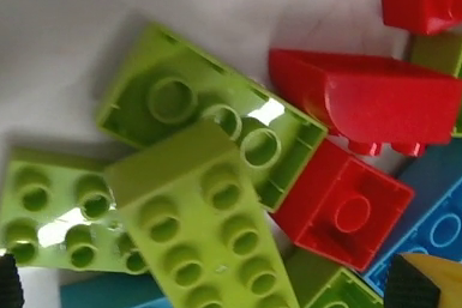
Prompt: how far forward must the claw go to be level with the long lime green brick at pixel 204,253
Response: In the pointing direction, the distance still to close between the jaws and the long lime green brick at pixel 204,253 is 21 mm.

